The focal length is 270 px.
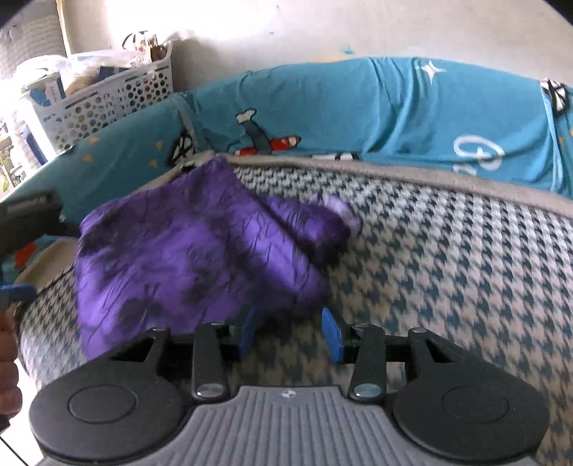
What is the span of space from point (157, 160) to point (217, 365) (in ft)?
1.744

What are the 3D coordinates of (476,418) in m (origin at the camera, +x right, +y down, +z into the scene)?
(0.041, 0.038, 0.039)

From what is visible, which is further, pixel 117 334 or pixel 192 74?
pixel 192 74

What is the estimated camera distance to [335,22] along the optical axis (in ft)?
1.163

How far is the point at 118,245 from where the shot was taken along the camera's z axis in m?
0.253

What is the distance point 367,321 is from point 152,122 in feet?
1.731

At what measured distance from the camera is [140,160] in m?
0.449

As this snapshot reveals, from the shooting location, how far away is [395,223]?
282 mm

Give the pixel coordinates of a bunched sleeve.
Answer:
(336,216)

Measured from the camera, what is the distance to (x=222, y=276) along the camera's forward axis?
0.680 feet

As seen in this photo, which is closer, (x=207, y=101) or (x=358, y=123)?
(x=358, y=123)

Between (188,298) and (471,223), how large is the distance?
0.984ft

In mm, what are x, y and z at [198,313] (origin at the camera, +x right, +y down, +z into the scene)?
(-67, 48, 183)

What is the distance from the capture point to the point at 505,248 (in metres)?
0.217

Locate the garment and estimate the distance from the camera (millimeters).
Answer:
[179,258], 232 millimeters

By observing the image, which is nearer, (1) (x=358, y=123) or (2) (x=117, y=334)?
(2) (x=117, y=334)

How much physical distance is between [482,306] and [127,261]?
1.104ft

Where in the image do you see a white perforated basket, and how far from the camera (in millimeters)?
(107, 100), 415 millimeters

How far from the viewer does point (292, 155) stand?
0.439 meters

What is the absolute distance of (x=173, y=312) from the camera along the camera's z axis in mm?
184
